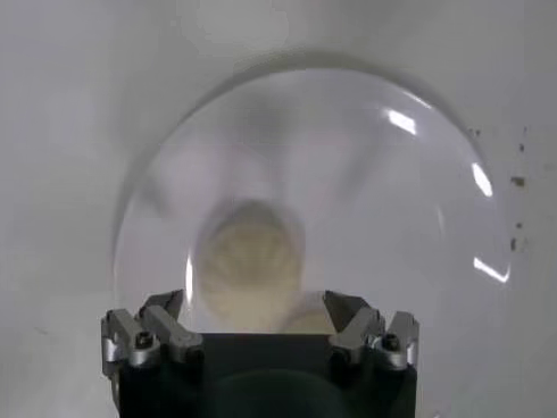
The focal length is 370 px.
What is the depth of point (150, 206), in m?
0.27
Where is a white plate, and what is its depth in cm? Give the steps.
Location: (319, 142)
Opposite edges: (156, 157), (506, 285)
Apparent size = √((506 − 156)² + (285 − 157)²) = 373 px
True size ≈ 30.5 cm
Depth = focal length × true size / apparent size = 370 × 30.5 / 373 = 30.3 cm
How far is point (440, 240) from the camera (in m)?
0.32
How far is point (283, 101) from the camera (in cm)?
28.0
